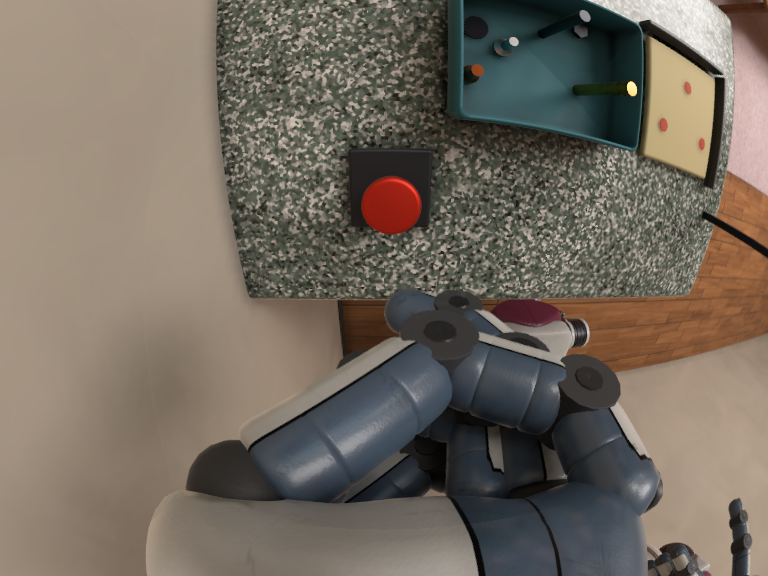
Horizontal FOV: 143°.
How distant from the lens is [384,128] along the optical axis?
300 millimetres

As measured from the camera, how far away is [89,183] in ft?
0.419

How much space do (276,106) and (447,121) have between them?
7.43 inches

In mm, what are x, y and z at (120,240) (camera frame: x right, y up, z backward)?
(-194, 35, -166)

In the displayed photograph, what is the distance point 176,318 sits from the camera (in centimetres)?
24.1

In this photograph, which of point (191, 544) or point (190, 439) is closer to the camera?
point (191, 544)

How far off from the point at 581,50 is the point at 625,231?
0.261 m

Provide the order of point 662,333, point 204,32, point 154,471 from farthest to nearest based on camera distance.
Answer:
point 662,333, point 204,32, point 154,471

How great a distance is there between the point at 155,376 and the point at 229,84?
12.36 inches

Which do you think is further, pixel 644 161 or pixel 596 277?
pixel 596 277

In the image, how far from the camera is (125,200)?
167mm

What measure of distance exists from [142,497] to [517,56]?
55.0 centimetres

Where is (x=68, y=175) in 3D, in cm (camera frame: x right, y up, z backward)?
(-19.4, 6.9, -10.8)

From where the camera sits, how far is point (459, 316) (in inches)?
2.75

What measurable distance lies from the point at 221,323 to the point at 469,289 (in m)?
0.319

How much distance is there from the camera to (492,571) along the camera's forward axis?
20 mm

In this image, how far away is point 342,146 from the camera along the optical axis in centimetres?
31.0

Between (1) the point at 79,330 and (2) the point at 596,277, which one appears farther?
(2) the point at 596,277

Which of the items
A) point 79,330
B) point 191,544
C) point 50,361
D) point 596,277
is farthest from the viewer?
point 596,277

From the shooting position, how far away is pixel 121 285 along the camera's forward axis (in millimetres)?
169

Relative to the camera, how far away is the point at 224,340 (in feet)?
1.100

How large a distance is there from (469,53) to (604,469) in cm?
35.5

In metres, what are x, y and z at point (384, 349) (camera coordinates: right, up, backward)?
(0.000, -0.012, -0.061)
